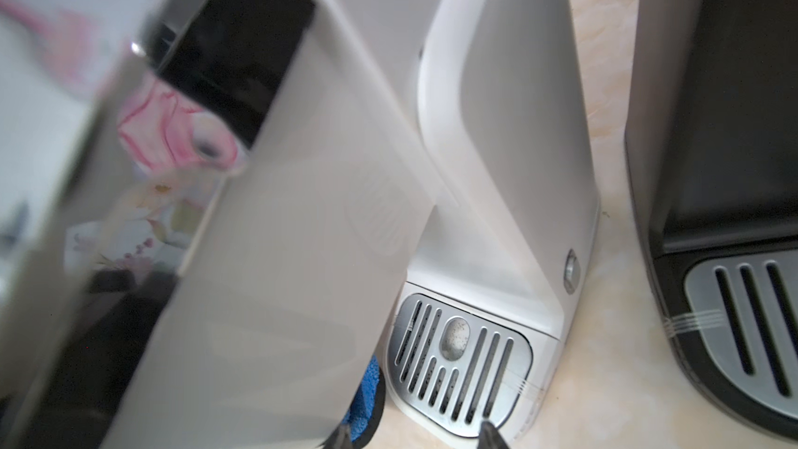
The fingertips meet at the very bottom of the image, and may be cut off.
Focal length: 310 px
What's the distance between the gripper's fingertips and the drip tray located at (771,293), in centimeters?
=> Distance is 17.8 cm.
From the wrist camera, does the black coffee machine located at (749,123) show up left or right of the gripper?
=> The black coffee machine located at (749,123)? right.
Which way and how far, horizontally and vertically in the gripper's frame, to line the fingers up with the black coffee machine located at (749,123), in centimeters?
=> Go 11.3 cm right and 8.0 cm up.
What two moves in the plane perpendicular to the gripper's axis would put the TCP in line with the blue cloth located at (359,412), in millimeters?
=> It's 36 mm left and 82 mm down.
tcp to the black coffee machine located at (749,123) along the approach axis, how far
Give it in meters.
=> 0.053 m or so.
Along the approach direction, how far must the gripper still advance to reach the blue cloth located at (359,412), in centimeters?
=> Something like 8.0 cm.
